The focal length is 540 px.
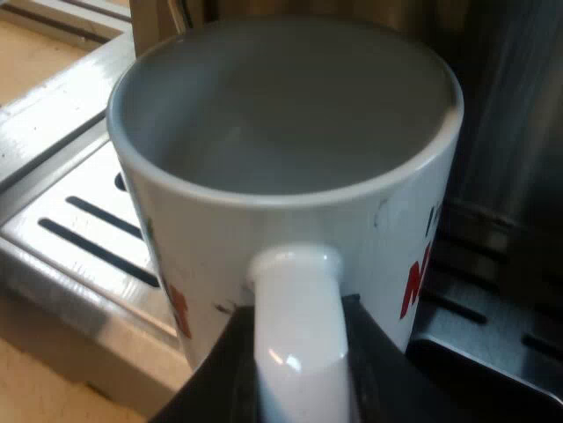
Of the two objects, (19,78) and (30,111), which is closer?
(30,111)

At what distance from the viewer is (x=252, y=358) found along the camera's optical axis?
8.9 cm

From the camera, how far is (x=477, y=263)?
0.22m

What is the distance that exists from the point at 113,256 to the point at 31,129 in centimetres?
11.4

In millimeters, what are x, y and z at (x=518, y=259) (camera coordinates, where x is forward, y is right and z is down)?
(217, 92, 15)

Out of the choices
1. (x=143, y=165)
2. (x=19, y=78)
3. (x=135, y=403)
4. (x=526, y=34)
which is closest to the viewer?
(x=143, y=165)

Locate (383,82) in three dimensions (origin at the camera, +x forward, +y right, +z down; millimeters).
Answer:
(159, 28, -41)

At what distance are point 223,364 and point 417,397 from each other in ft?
0.10

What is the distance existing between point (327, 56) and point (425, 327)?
0.331 feet

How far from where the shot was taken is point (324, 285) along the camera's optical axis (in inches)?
3.98

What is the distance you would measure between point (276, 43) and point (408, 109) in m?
0.04

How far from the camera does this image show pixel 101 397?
0.23 meters

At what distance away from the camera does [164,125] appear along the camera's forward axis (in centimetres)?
15.3

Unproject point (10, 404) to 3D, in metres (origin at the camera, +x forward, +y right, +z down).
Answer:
(0.231, -0.119, 0.078)

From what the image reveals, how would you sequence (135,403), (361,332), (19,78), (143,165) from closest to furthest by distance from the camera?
(361,332)
(143,165)
(135,403)
(19,78)

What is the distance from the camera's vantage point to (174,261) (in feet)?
0.41

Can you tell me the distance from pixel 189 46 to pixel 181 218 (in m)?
0.06

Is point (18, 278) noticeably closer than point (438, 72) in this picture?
No

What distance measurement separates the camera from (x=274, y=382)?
0.09m

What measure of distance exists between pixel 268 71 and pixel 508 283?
12.2 cm

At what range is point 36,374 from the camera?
0.790 feet

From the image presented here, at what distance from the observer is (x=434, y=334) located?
193mm

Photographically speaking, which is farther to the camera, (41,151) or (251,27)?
(41,151)
